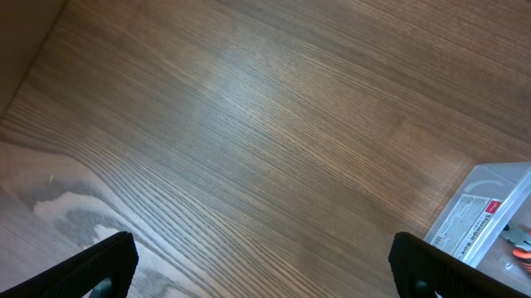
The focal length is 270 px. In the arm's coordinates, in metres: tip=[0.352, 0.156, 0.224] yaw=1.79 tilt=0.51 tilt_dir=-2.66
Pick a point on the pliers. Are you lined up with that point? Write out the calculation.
Pliers: at (513, 234)
Where the gripper would land: (292, 184)
Gap right in the picture ≈ 0.244 m
Gap up in the picture ≈ -0.051 m
Picture right, in the arm's axes = (cos(yaw), sin(yaw)) = (cos(1.79), sin(1.79)) = (-0.217, 0.976)
Picture up, in the arm's axes = (-sin(yaw), cos(yaw)) = (-0.976, -0.217)
Move = gap right × picture right + gap up × picture up = 0.244 × (-0.217, 0.976) + (-0.051) × (-0.976, -0.217) = (-0.003, 0.249) m
New position = tip + move = (0.352, 0.156) + (-0.003, 0.249) = (0.349, 0.405) m
Distance to move = √((-0.003)² + 0.249²) = 0.249 m
Lined up (within 0.02 m)? 0.249 ≥ 0.02, so no
